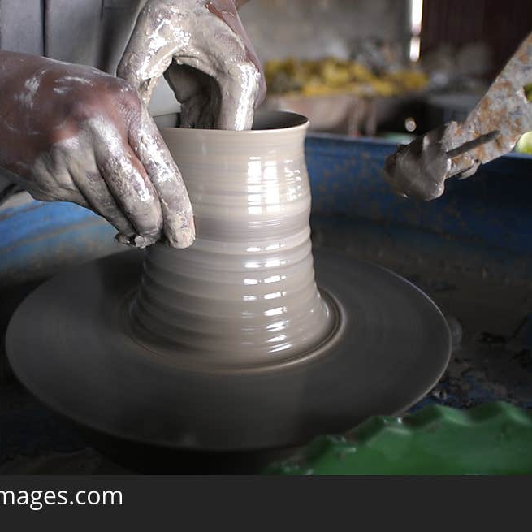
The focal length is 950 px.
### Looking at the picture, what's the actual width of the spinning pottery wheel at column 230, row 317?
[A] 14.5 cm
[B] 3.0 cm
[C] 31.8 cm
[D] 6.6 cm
C

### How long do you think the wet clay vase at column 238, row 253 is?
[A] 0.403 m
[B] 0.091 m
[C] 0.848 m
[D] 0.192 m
D

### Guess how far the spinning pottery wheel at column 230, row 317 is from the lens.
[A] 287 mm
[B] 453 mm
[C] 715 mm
C

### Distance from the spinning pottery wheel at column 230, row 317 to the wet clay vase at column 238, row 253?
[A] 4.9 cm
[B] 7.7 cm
A

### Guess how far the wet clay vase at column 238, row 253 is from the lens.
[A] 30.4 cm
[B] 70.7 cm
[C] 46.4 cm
B

